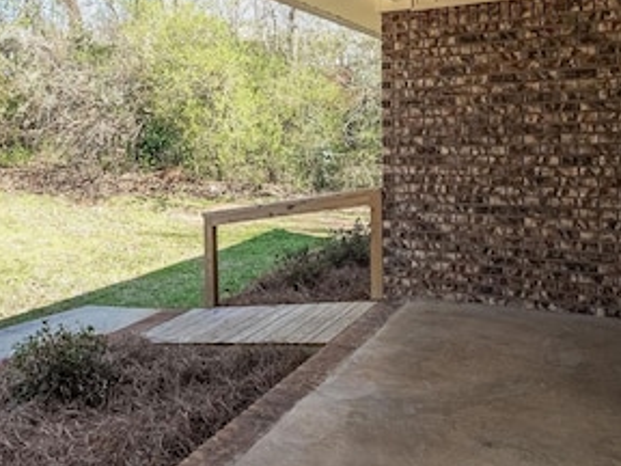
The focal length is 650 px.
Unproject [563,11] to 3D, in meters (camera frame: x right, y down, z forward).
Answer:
(1.89, -1.70, 5.08)

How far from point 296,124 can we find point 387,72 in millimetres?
7053

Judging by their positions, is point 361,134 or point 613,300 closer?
point 613,300

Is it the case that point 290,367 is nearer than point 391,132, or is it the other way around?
point 290,367

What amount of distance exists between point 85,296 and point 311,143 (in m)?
6.22

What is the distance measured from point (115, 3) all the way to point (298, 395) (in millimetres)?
10895

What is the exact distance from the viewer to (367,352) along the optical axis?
13.9ft

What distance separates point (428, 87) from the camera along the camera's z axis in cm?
555

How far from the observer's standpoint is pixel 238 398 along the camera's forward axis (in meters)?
3.75

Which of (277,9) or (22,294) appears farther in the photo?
(277,9)

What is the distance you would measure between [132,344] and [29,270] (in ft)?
15.2

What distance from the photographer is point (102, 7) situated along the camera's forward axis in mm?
12091

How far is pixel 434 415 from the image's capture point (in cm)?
334

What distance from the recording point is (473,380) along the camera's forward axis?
382 centimetres

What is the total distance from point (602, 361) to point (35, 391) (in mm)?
3299

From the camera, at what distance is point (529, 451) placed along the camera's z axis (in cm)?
302

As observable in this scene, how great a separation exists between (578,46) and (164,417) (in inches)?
157

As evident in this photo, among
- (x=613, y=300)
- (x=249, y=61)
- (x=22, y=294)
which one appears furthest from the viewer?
(x=249, y=61)

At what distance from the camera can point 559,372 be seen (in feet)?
13.2

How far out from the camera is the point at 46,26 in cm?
1163

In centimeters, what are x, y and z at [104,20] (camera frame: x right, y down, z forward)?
(-410, -423, 1209)

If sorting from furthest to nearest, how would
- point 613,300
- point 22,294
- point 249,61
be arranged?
1. point 249,61
2. point 22,294
3. point 613,300

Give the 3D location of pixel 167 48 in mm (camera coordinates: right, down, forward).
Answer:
(-2811, -3611, 12089)
